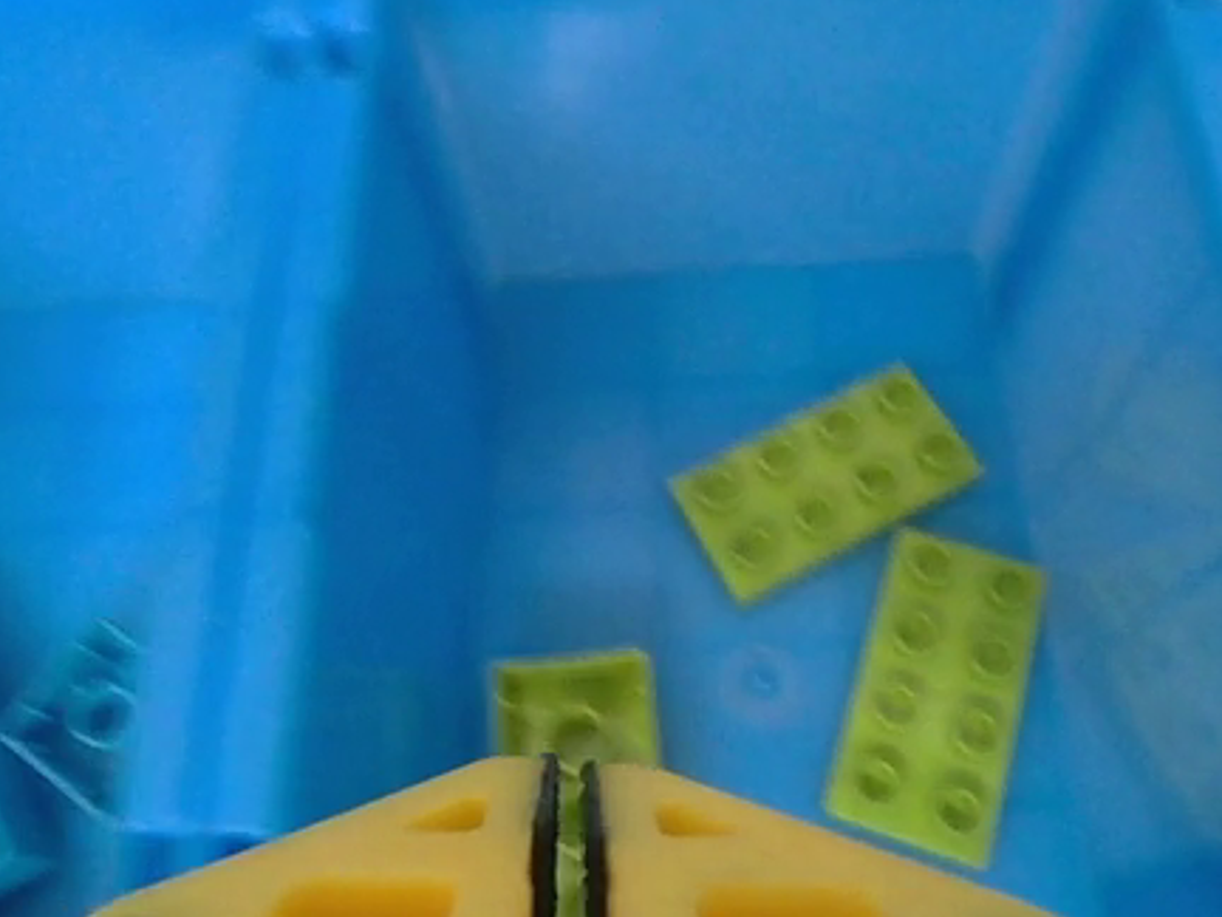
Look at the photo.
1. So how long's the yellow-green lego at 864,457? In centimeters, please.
6.3 centimetres
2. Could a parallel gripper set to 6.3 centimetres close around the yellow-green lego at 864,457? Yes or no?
yes
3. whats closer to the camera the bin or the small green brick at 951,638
the bin
